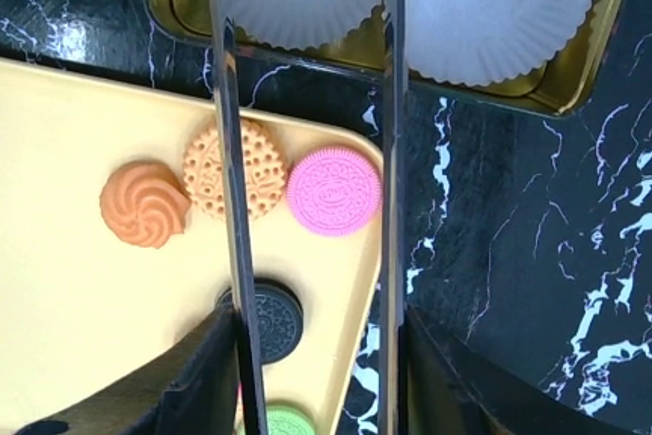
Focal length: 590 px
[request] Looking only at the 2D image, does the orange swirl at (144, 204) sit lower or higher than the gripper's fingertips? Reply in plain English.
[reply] The orange swirl at (144, 204) is higher in the 2D image.
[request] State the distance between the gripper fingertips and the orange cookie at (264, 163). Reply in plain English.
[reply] About 13.2 cm from the orange cookie at (264, 163).
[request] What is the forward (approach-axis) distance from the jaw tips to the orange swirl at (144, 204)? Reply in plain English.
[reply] Roughly 10.6 cm.
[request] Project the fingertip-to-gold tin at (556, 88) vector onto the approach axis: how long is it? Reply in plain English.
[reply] 12.6 cm or so.
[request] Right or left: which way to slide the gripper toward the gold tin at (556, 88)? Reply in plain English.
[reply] Right for the gold tin at (556, 88).
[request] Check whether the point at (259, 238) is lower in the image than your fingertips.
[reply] No.
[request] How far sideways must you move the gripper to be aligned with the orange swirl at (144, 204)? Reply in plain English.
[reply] 8.1 cm to the left.
